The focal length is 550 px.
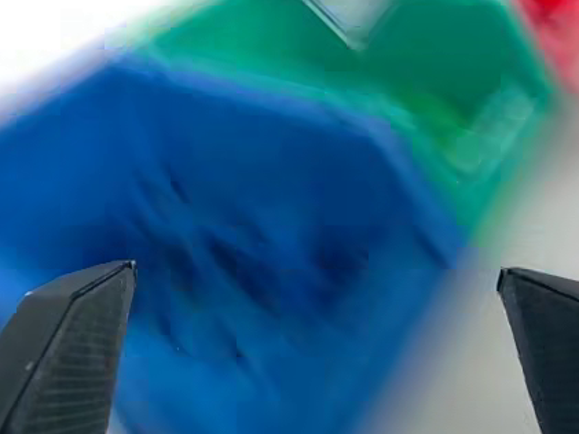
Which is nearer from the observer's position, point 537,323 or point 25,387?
point 25,387

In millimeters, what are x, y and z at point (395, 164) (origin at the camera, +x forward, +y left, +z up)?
(181, -35, 17)

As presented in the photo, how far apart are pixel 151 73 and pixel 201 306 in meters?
0.098

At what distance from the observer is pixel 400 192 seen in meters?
0.183

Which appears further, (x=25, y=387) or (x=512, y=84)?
(x=512, y=84)

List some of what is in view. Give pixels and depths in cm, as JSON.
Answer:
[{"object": "blue bin", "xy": [253, 315], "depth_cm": 19.9}]

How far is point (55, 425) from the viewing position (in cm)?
6.4

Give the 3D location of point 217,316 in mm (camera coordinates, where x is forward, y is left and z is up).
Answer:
(201, 27, -37)

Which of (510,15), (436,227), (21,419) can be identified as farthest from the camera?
(510,15)

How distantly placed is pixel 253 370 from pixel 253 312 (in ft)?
0.097

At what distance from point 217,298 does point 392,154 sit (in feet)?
0.279

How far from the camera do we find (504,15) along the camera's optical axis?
26.3 centimetres

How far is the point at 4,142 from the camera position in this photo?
0.677ft

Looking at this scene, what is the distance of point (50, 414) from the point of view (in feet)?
0.207

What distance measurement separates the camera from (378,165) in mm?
183

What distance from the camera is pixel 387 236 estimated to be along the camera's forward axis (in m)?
0.192

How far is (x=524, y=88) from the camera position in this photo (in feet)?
0.895
